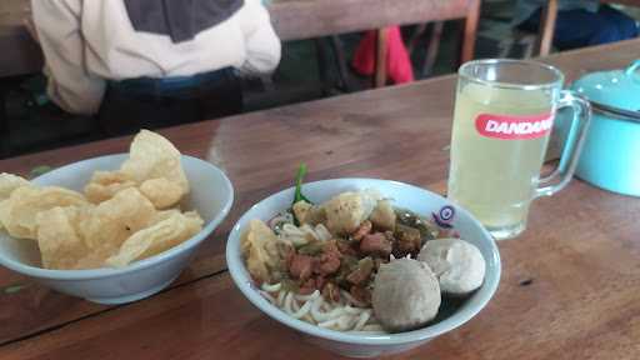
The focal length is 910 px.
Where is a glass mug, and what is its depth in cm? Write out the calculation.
Pixel: (509, 140)
Edge pixels: (491, 234), (524, 61)
Span in the image = √((524 - 491)² + (234 - 61)²) = 176 px
Physical span ≈ 13.1 cm
Depth = focal length × physical span / span in the image = 910 × 13.1 / 176 = 67.7 cm
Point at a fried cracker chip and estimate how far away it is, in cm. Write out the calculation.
Pixel: (158, 238)
Edge pixels: (106, 263), (200, 218)
Span in the image = √((200 - 106)² + (263 - 218)²) = 104 px
Physical span ≈ 6.7 cm
Depth = focal length × physical span / span in the image = 910 × 6.7 / 104 = 58.6 cm
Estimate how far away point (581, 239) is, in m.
0.691
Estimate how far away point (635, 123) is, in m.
0.719
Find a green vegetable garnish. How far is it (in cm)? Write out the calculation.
Pixel: (300, 185)
Edge pixels: (300, 164), (300, 200)
Span in the image = 200 - 164 = 36 px
Physical span ≈ 2.7 cm
Depth = focal length × physical span / span in the image = 910 × 2.7 / 36 = 68.2 cm
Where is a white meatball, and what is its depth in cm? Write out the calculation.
Pixel: (405, 295)
Edge pixels: (399, 330), (411, 260)
Span in the image = √((411 - 399)² + (330 - 260)²) = 71 px
Physical span ≈ 4.2 cm
Depth = focal length × physical span / span in the image = 910 × 4.2 / 71 = 53.8 cm
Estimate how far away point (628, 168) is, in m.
0.741
